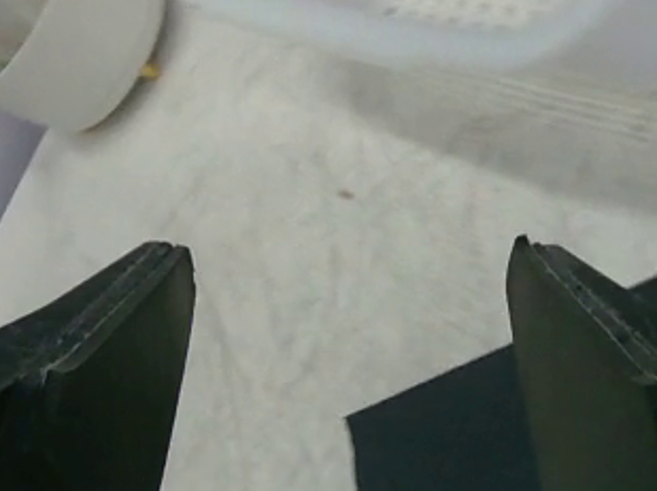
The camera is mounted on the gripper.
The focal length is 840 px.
The range from the camera to the surface at (103,451) is 10.6 centimeters.
Of the surface at (277,179) and the surface at (441,419), the one sitting further away is the surface at (277,179).
Between the surface at (147,307) and the surface at (132,168), the one that comes first in depth is the surface at (147,307).
